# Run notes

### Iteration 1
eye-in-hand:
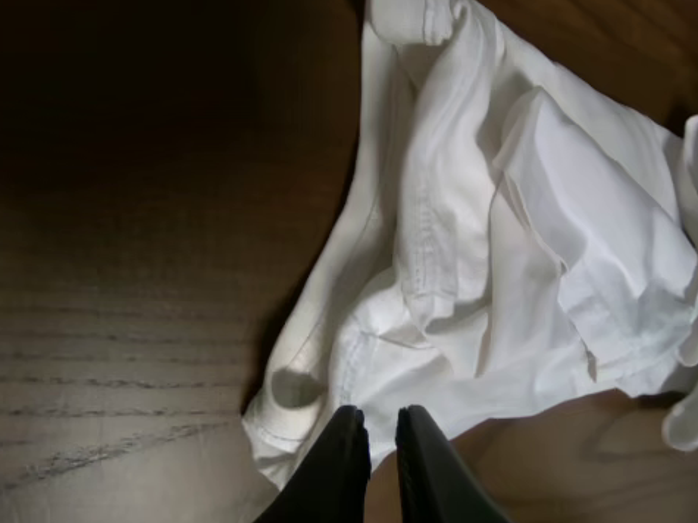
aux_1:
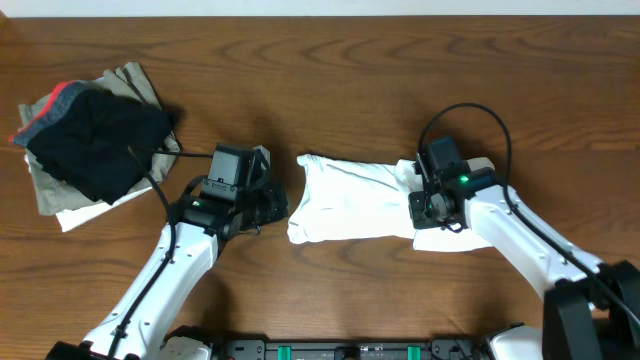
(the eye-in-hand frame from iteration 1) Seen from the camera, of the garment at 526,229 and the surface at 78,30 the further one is the garment at 526,229.

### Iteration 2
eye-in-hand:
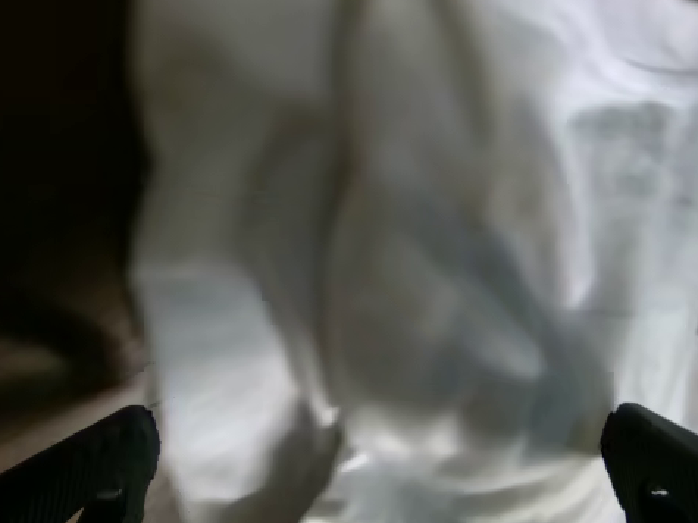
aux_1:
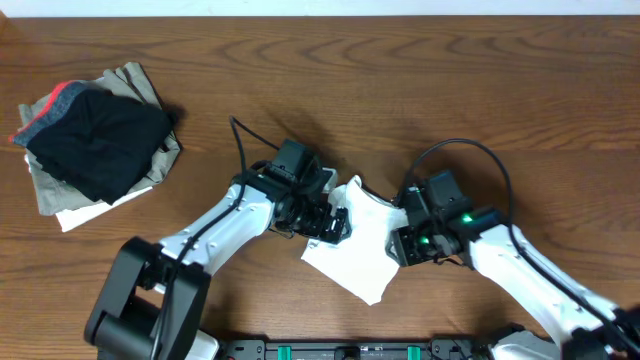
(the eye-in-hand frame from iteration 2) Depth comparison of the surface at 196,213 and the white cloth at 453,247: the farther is the white cloth at 453,247.
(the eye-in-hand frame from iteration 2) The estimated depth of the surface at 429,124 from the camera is 123 millimeters.
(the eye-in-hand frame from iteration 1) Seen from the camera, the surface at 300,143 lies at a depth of 175 millimeters.
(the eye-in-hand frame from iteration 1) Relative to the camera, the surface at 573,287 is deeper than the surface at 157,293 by 40 millimeters.
